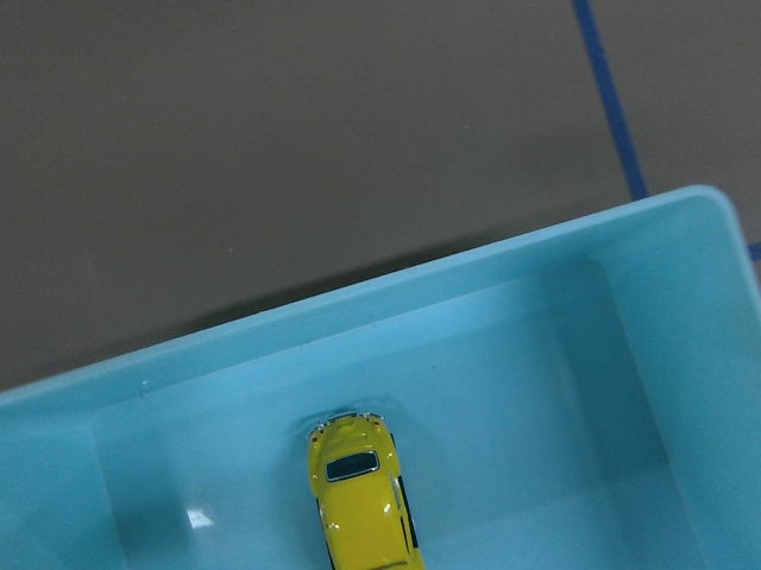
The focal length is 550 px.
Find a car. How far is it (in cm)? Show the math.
Location: (354, 469)
Edges: (317, 507), (403, 486)
Apparent span = sqrt((403 - 317)^2 + (507 - 486)^2) = 89 px
True span: about 4.3 cm
Depth = focal length * true span / apparent span = 550 * 4.3 / 89 = 26.6 cm
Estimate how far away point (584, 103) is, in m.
0.345
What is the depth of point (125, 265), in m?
0.329
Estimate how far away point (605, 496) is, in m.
0.314
